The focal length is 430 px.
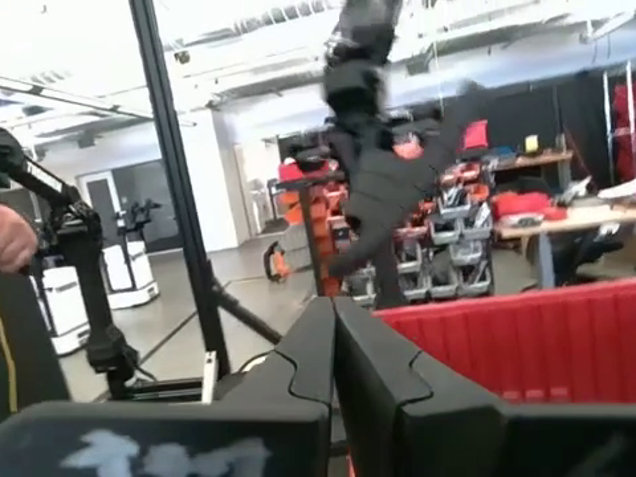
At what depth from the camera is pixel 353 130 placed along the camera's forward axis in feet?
1.692

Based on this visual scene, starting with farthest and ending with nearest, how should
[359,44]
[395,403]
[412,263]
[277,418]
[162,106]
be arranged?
[412,263]
[162,106]
[359,44]
[395,403]
[277,418]

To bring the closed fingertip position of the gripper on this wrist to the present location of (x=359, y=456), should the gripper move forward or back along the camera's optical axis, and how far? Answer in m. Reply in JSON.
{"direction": "back", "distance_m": 0.030}

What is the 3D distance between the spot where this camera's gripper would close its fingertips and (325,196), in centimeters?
247.6

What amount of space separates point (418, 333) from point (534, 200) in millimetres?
2026

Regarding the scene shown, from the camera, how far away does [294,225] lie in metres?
2.818

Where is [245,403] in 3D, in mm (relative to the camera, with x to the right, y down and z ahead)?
(-10, 22, 56)

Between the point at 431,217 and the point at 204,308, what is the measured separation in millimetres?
1683

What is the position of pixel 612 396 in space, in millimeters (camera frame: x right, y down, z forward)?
(397, 214, 602)

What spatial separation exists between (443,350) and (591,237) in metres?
2.703

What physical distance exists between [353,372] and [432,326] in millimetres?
566

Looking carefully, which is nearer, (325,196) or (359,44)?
(359,44)

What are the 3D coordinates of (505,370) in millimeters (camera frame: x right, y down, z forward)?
(260, 185, 614)

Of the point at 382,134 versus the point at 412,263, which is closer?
the point at 382,134

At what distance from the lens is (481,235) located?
2199mm

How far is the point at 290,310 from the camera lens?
3.448 meters

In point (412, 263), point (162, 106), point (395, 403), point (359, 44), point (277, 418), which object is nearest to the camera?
point (277, 418)

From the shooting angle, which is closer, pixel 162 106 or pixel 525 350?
pixel 525 350

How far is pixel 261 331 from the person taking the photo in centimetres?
83.6

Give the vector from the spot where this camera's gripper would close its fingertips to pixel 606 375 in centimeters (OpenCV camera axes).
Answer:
(38.4, 16.6, 48.9)

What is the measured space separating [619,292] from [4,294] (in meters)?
2.706

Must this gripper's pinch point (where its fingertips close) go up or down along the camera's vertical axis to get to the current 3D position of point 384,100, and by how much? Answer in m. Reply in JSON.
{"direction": "up", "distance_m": 0.187}

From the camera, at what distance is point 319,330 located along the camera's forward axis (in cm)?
8.3

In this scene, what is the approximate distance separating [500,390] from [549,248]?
83.48 inches

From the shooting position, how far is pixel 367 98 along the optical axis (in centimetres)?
50.2

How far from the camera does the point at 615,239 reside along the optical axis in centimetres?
296.2

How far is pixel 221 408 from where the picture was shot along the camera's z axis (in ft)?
0.110
